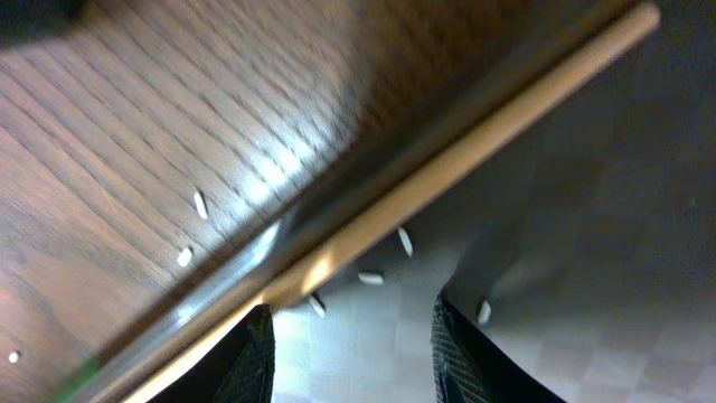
Depth-wise, how much farther is the surface at column 341, row 349 than the wooden chopstick near column 425, row 202?
Options: 2.0 inches | 0.5 inches | 1.0 inches
1.0 inches
The surface at column 473, row 278 or the surface at column 103, row 266, which one's closer?
Options: the surface at column 103, row 266 | the surface at column 473, row 278
the surface at column 473, row 278
What's the range from the camera to the surface at column 430, row 300?
Options: 3.8 inches | 6.9 inches
3.8 inches
